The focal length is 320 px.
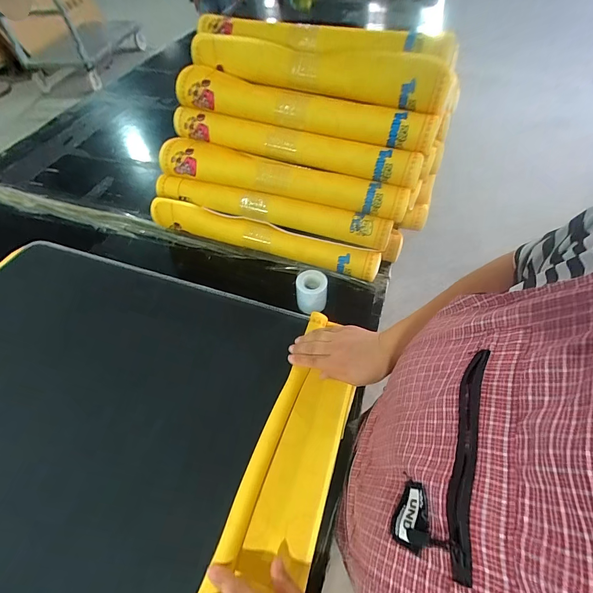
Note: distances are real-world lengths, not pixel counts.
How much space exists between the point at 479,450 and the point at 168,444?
0.478 m

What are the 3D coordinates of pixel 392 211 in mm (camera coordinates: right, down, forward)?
(174, -155, 578)

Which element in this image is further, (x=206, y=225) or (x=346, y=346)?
(x=206, y=225)

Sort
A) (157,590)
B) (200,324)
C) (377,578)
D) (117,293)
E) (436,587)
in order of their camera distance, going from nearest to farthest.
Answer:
(436,587) → (377,578) → (157,590) → (200,324) → (117,293)

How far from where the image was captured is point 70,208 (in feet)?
2.731

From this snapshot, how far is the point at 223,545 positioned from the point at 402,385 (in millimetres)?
299

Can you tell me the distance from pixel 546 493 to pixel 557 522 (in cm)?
1.2

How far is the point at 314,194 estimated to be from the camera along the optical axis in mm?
623

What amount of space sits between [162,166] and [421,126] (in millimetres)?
520

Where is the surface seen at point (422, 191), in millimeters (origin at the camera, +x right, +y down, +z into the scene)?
(267, -221, 671)

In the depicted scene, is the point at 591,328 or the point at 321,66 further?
the point at 321,66

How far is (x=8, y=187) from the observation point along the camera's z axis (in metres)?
0.898

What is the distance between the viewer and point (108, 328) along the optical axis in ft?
2.085

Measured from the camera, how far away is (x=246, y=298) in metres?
0.615

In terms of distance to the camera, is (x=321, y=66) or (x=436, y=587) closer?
(x=436, y=587)

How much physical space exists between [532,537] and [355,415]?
1.168 feet

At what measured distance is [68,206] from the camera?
0.834 metres

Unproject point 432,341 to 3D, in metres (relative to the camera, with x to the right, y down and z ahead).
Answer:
(0.122, 0.040, 0.284)

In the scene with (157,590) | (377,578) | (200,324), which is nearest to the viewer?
(377,578)

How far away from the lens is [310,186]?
0.623 metres

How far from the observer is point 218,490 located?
48.9 centimetres

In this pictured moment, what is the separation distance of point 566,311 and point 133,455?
0.576 metres

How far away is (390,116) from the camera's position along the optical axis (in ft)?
1.931
